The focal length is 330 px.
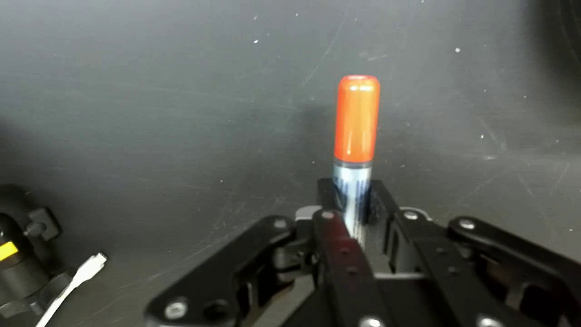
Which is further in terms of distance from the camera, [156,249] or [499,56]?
[156,249]

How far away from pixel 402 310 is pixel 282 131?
0.151 meters

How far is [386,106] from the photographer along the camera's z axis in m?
0.213

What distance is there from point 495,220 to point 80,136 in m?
0.295

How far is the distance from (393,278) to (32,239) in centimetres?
25.2

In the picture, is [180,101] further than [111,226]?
No

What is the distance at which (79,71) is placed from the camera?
206 mm

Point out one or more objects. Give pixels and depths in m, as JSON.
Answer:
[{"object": "marker", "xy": [356, 149], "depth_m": 0.150}, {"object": "barrel", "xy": [352, 184], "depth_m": 0.156}]

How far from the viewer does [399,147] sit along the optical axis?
222mm

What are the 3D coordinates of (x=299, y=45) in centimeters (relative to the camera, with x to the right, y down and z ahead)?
(0.4, -7.2, 20.0)

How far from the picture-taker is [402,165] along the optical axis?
227 millimetres

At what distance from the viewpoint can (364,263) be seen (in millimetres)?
93

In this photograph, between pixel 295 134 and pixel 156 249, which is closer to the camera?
pixel 295 134

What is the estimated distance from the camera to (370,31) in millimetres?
197

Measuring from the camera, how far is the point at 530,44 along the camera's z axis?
19.9 centimetres

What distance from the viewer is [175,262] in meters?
0.257

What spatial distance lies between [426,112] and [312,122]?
0.073 meters

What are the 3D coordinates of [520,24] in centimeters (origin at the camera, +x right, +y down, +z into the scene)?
(13.3, -8.2, 19.5)
